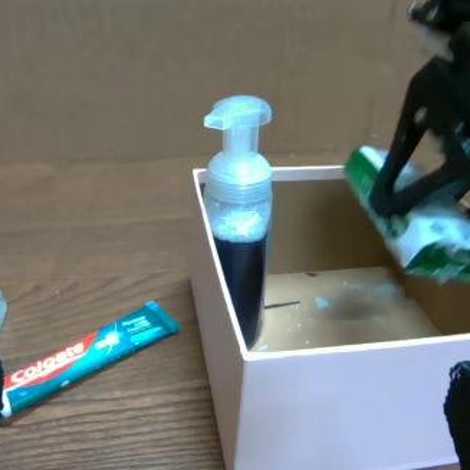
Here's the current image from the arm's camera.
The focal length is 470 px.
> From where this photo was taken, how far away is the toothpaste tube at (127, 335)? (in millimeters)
From the lens, the toothpaste tube at (127, 335) is about 320 millimeters away.
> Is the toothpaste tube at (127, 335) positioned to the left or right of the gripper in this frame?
In this image, the toothpaste tube at (127, 335) sits on the gripper's left.
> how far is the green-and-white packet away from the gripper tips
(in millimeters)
Straight-line range from the fingertips to the green-and-white packet: 184 millimeters.
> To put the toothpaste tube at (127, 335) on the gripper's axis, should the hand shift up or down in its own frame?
For pointing at the toothpaste tube at (127, 335), the required vertical shift in the gripper frame is down.
